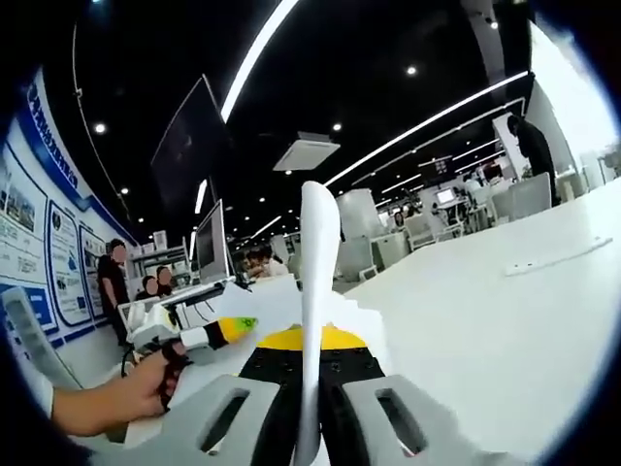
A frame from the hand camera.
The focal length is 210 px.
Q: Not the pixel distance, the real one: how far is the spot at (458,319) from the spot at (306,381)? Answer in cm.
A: 25.5 cm
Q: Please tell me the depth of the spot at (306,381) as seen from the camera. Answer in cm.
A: 6.9 cm
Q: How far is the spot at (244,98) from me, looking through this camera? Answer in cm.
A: 210.5 cm
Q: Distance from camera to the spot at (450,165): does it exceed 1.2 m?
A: Yes
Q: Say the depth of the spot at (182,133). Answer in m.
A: 0.609 m
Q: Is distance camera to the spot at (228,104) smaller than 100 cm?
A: No
